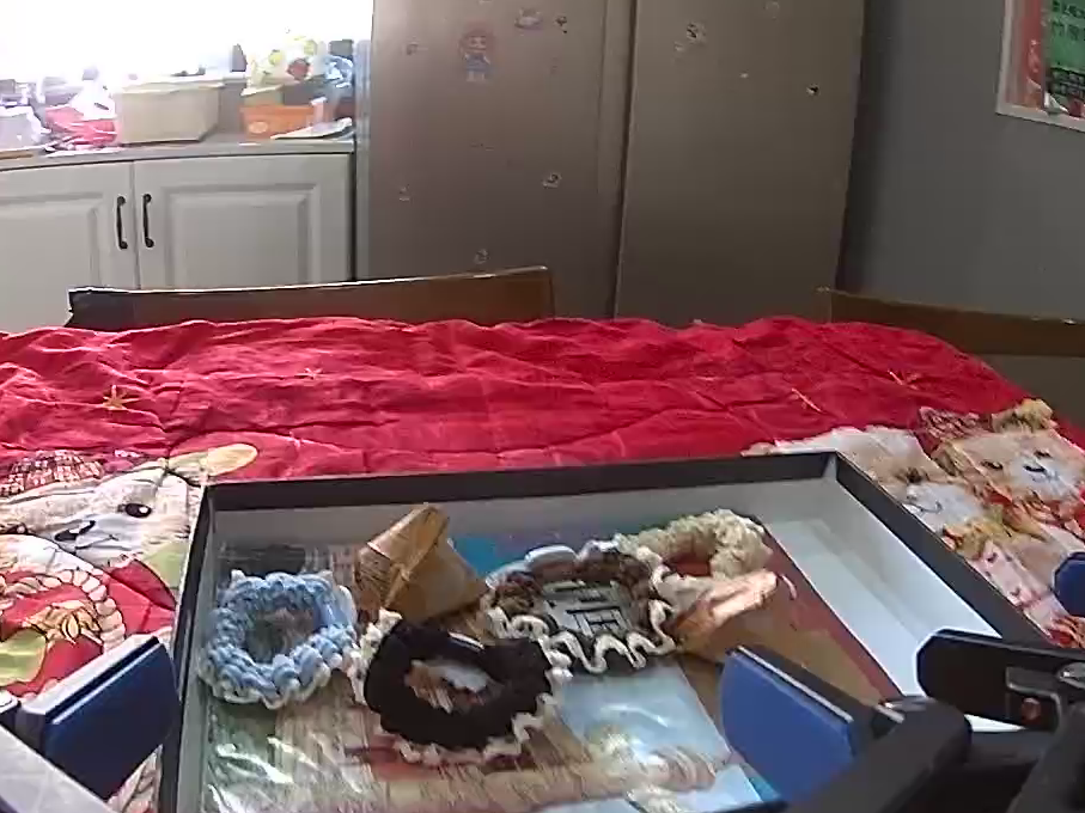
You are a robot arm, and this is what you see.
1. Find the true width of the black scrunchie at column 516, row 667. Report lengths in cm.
Around 5.8 cm, I'd say.
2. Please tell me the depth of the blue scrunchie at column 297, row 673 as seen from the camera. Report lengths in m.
The depth is 0.299 m.
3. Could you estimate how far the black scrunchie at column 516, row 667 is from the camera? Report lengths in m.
0.295 m.
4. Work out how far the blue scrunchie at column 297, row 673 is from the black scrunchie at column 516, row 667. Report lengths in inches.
Roughly 3.0 in in a straight line.
